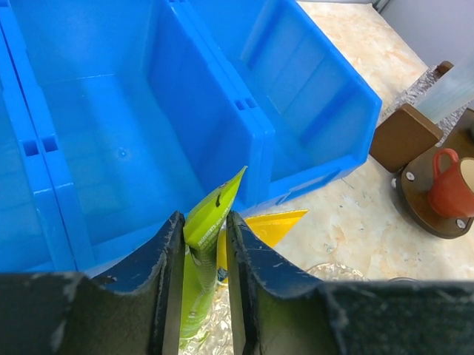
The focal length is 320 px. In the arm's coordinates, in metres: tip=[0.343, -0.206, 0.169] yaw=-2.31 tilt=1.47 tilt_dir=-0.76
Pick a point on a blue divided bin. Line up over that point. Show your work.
Blue divided bin: pixel (147, 123)
Where the gripper would land: (206, 218)
Error right in the image ≈ -0.031 m
Error up in the image ≈ 0.181 m
Image right, in the arm's axes = (cos(yaw), sin(yaw)) = (cos(-2.31), sin(-2.31)) = (-0.674, -0.739)
Image up, in the arm's axes = (-sin(yaw), cos(yaw)) = (0.739, -0.674)
Move = error right × image right + error up × image up = -0.031 × (-0.674, -0.739) + 0.181 × (0.739, -0.674) = (0.155, -0.099) m
Target = tip + move = (0.343, -0.206) + (0.155, -0.099) = (0.498, -0.305) m
Length of the move = √(0.155² + (-0.099)²) = 0.184 m
Lined up already (within 0.02 m)? 0.184 ≥ 0.02, so no
